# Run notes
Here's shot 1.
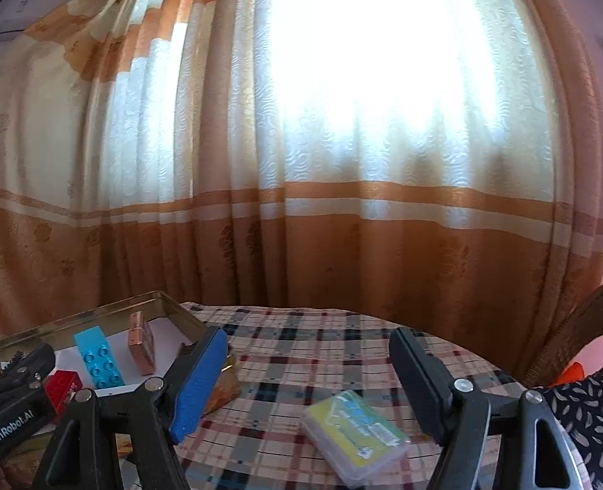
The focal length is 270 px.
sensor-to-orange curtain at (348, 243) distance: 530 millimeters
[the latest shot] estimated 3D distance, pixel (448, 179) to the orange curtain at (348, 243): 235 millimeters
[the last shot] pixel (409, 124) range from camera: 440 millimeters
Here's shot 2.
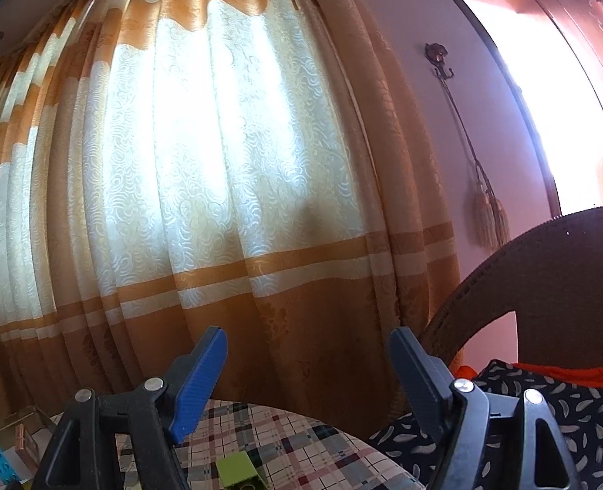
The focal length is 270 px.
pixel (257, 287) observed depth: 426 millimeters
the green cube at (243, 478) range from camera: 147 millimeters
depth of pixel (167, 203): 456 millimeters
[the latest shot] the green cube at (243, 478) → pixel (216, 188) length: 477 millimeters
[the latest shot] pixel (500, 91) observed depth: 494 millimeters
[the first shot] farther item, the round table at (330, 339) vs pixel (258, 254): Pixel (258, 254)
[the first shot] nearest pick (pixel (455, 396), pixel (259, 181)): Pixel (455, 396)
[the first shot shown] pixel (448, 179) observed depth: 373 millimeters
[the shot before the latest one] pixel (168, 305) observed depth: 328 millimeters
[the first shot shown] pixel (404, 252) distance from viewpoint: 471 millimeters
